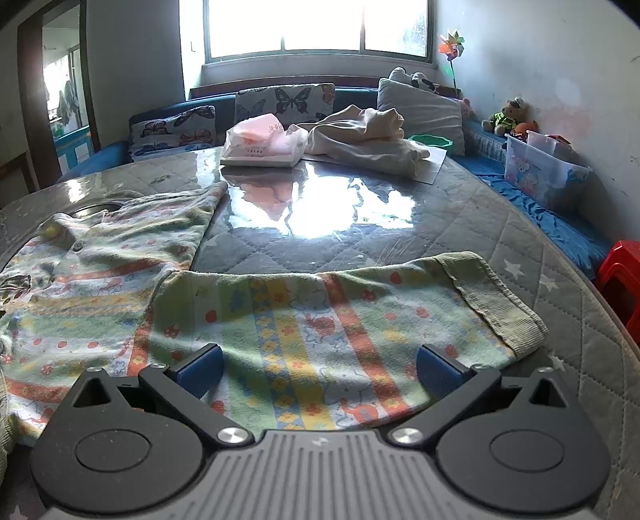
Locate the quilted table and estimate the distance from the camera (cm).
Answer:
(400, 223), 27.9 cm

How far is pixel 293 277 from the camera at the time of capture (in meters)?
0.20

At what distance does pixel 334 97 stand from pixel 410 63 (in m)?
1.24

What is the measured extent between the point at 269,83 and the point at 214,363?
2319 mm

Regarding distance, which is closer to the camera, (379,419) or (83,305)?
(379,419)

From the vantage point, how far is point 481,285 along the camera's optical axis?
0.640 feet

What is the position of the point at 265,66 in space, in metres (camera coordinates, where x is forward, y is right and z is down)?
(2.029, -0.455, -1.778)

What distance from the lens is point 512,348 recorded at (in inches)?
5.80

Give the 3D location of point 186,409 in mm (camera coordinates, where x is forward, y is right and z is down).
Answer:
(63, -33, 33)

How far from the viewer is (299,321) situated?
0.18 metres

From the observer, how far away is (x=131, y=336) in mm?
160

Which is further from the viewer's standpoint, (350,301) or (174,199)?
(174,199)

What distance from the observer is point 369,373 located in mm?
146

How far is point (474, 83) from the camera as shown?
1666 mm

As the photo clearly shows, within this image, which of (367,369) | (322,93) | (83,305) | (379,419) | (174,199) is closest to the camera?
(379,419)

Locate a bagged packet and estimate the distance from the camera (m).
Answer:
(260, 145), 0.399 m

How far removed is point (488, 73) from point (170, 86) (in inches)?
87.71

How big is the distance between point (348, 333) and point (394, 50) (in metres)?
2.99

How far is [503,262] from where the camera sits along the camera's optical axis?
230mm
